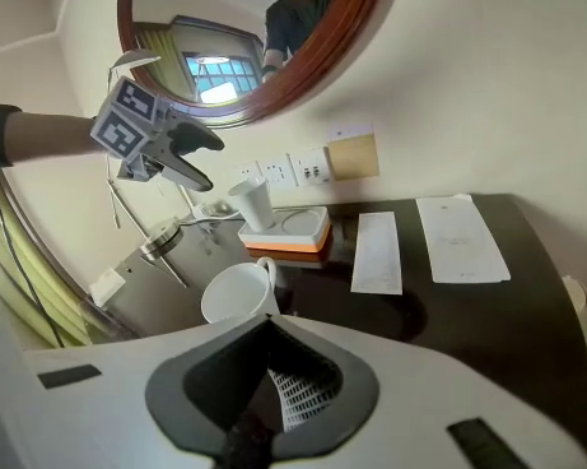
how far behind the spot at pixel 241,112, depth-wise, is the spot at pixel 106,256? A rough figure will do. Don't use digits.
Answer:
Forty-eight centimetres.
what is distance of the spot at pixel 215,278 to the camera
A rough figure will do. Don't use digits.
Answer:
Twenty-three centimetres.
Find the depth of the spot at pixel 268,281. A rough figure will do. Don't use digits.
Answer:
Twenty-one centimetres.
how far the spot at pixel 241,112 from the spot at pixel 155,300
A rough figure will do. Don't use digits.
Answer:
Forty-eight centimetres.
Measure the straight-line distance from the spot at pixel 215,278 to the spot at pixel 106,256. A rough figure will do. Don't use digits.
Answer:
One hundred twenty-two centimetres.
Quick one: depth of the spot at pixel 237,93? A rough figure will do. Don't use digits.
Answer:
Thirty-seven centimetres.
